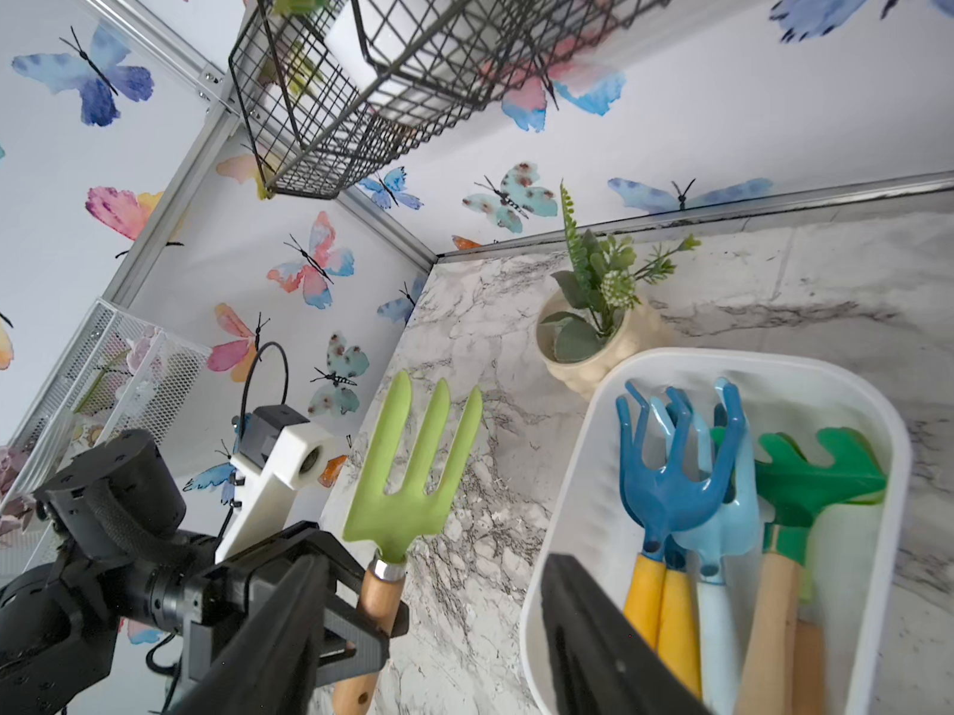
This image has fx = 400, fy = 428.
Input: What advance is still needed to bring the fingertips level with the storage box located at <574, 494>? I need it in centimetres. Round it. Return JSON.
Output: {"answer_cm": 17}
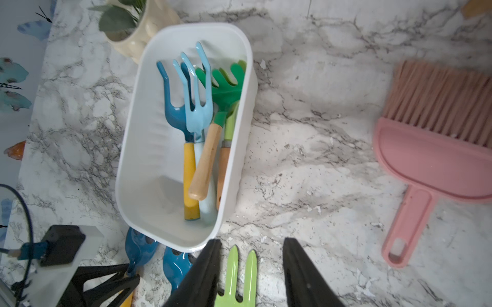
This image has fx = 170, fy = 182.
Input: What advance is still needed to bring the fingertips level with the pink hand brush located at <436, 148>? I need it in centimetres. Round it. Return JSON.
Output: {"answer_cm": 9}
